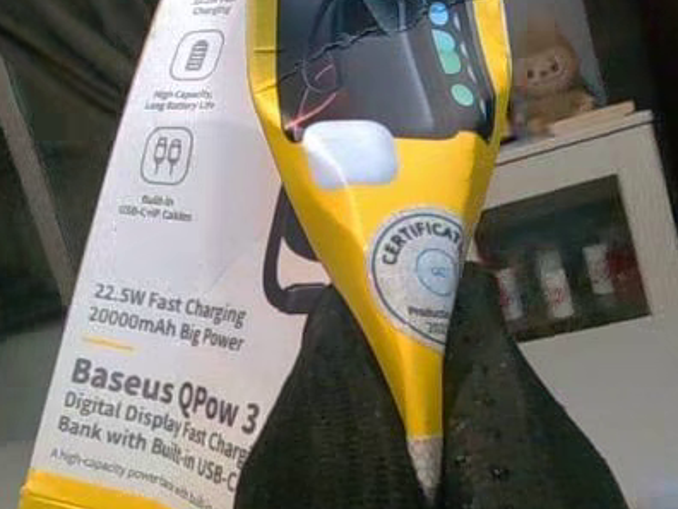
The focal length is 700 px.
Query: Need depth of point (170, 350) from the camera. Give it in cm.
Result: 14
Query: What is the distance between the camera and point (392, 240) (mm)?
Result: 75
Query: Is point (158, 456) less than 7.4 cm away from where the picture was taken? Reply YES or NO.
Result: NO.
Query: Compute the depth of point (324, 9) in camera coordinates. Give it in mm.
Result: 92
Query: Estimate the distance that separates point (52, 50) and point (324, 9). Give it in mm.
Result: 1534
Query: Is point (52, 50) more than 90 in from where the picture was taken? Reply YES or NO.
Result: NO.
